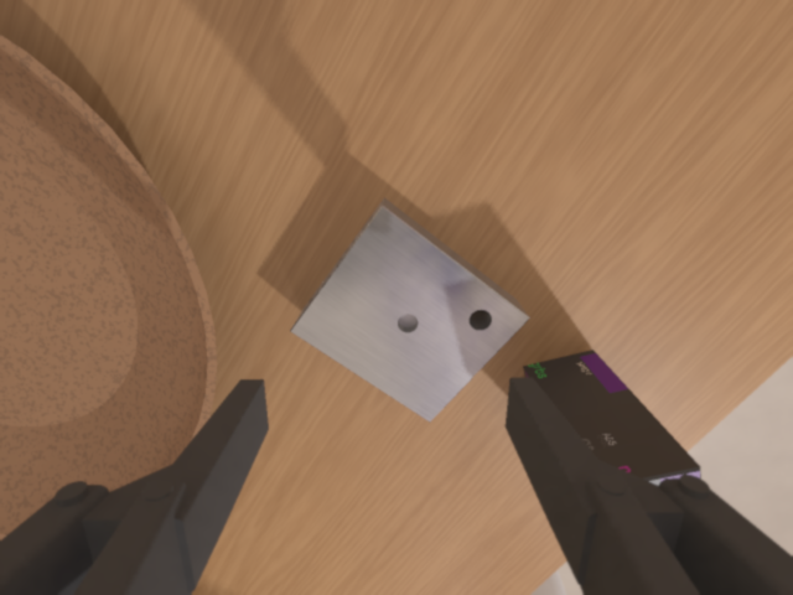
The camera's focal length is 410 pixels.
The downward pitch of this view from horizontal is 69 degrees.
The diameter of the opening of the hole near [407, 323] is 0.3 inches.
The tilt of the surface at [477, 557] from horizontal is 0 degrees.
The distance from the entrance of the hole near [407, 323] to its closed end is 0.2 inches.
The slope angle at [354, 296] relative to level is 0 degrees.
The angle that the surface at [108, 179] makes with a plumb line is 59 degrees.
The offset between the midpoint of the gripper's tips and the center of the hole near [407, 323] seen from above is 0.3 inches.
